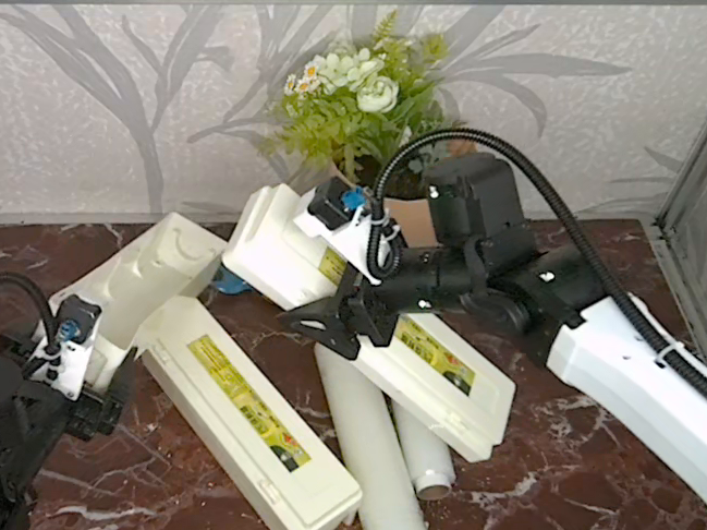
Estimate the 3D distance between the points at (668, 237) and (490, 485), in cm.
57.3
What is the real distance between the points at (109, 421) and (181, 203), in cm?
55.6
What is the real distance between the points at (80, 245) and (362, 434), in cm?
52.6
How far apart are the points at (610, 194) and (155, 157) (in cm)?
70.5
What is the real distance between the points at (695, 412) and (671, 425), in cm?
1.8
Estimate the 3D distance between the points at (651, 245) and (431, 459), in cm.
54.6
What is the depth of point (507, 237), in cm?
60.7
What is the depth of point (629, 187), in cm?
122.3
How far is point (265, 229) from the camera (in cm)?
69.5
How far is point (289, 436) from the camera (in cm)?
89.4
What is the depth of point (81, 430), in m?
0.737
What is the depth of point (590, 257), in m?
0.563
